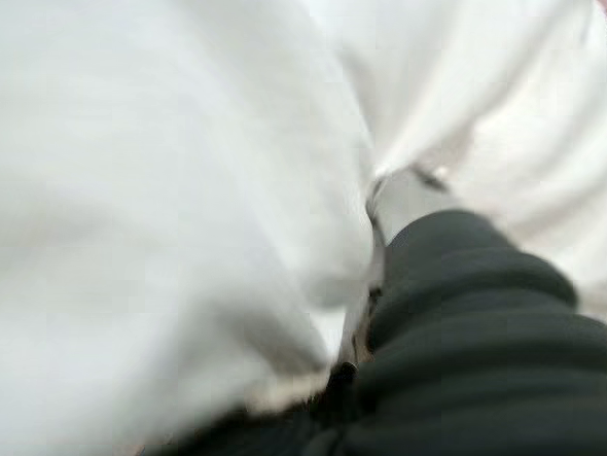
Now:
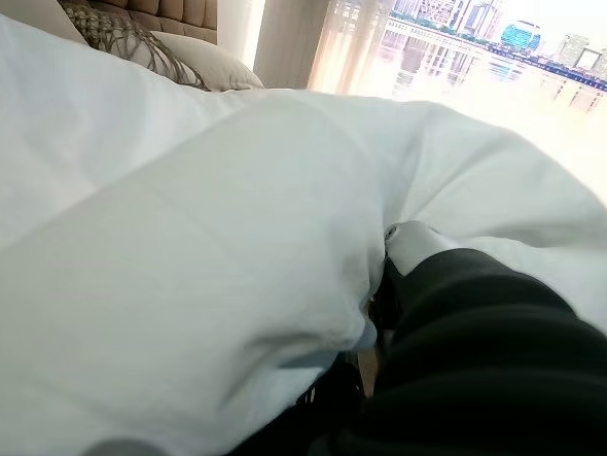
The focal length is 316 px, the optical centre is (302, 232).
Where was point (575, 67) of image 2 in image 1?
out of view
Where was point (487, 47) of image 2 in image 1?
out of view
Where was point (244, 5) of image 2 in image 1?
out of view
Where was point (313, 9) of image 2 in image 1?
out of view
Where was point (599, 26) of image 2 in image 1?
out of view
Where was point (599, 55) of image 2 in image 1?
out of view
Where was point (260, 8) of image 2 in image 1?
out of view
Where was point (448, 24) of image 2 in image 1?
out of view
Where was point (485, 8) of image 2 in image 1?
out of view
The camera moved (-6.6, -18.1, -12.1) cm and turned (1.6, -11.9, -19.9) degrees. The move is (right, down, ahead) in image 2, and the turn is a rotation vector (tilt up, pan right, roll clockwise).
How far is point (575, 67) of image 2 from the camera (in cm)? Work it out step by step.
Match in image 1: out of view, so can't triangulate
Depth ≈ 198.1 cm
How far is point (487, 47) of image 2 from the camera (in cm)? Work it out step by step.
Match in image 1: out of view, so can't triangulate
Depth ≈ 210.5 cm
